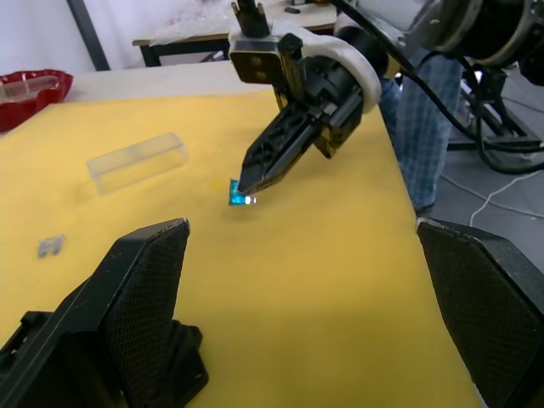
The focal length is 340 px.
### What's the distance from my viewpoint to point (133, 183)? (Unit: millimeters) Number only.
330

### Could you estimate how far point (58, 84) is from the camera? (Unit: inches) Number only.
23.0

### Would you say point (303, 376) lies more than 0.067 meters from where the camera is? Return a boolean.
true

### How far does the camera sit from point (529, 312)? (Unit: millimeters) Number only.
60

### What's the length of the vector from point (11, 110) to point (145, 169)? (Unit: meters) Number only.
0.344

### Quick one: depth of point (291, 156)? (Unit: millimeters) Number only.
228

